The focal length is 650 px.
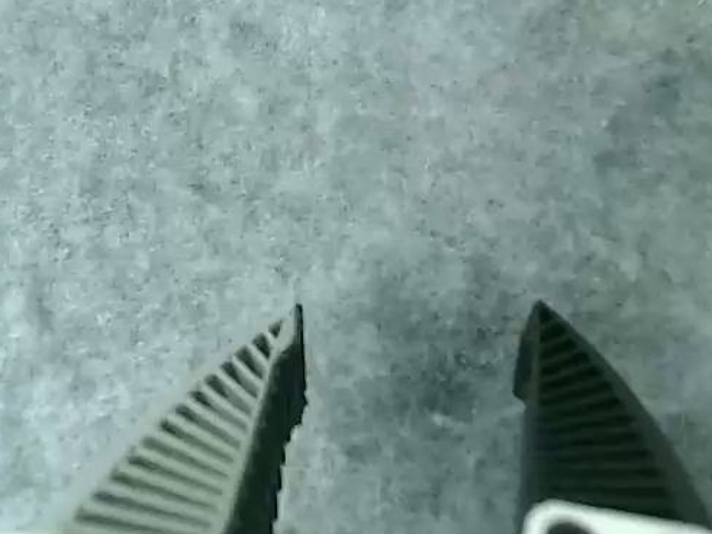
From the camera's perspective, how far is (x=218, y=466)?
0.091 meters

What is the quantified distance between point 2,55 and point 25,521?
121 mm

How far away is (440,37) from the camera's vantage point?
0.163m

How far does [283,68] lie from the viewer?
0.168 meters

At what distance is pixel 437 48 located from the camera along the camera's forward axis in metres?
0.163

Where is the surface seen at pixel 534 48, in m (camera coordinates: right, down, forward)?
(0.044, -0.054, 0.160)

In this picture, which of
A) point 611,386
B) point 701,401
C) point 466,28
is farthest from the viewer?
point 466,28

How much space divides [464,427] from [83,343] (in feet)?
0.311

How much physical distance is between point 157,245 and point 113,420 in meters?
0.043

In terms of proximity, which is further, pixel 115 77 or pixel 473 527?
pixel 115 77

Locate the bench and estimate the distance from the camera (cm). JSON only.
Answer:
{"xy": [342, 77], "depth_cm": 16.5}

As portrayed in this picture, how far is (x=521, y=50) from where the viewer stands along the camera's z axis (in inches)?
6.31

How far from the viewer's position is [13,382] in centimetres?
16.4

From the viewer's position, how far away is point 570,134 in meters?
0.155

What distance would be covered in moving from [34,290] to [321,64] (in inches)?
3.64

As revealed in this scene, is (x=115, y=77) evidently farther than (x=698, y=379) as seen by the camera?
Yes

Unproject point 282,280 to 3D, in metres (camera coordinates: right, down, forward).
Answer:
(-0.018, 0.003, 0.160)

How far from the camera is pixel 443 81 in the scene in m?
0.161
